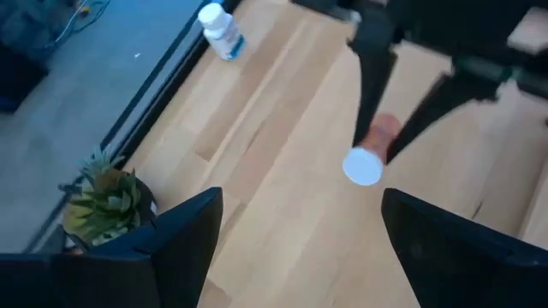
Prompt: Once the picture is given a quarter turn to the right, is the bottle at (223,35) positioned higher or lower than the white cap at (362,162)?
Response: higher

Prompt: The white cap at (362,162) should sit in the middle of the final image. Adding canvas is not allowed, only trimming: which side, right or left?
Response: left

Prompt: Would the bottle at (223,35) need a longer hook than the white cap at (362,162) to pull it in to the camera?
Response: yes

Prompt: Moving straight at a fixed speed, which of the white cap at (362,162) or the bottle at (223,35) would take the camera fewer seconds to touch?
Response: the white cap

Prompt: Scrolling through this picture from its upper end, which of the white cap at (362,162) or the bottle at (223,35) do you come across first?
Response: the bottle

